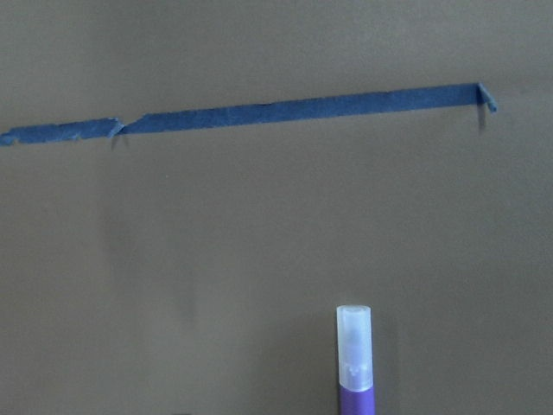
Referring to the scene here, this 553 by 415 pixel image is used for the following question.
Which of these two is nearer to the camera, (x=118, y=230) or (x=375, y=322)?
(x=375, y=322)

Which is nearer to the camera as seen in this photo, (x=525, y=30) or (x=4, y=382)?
(x=525, y=30)

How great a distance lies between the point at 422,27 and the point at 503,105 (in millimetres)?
53

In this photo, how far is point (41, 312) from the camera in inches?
8.65

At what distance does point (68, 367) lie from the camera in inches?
8.54

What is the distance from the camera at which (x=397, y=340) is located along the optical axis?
19.1cm

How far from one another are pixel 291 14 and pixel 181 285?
148mm

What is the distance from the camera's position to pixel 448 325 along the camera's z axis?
0.188 m

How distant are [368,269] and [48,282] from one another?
0.172 meters

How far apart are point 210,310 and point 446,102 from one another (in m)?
0.154

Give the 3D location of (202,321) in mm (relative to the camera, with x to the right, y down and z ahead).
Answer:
(-39, 59, 206)

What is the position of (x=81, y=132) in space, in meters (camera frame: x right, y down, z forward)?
(-0.106, -0.040, 0.216)

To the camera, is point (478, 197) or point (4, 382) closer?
point (478, 197)

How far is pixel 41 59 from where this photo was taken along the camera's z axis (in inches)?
8.67

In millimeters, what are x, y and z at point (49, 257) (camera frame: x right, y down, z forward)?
(-125, 28, 219)

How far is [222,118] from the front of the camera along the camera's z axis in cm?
20.4

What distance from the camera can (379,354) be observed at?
0.192 metres

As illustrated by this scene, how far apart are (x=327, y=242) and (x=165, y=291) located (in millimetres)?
88

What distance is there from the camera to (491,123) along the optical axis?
185mm

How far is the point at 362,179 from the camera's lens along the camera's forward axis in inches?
7.63

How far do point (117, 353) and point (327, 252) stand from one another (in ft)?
0.408
